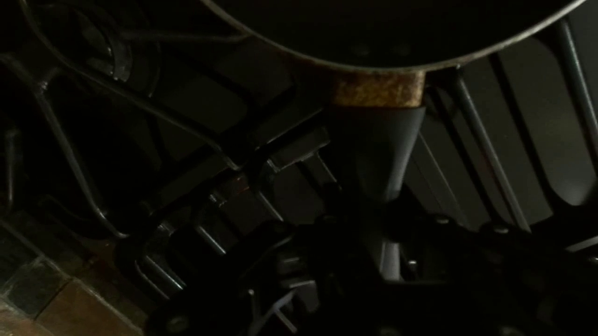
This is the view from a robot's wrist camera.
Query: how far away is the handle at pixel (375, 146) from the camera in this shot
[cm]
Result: 14.4
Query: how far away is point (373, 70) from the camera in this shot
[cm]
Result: 13.1
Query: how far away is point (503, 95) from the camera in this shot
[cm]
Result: 27.8
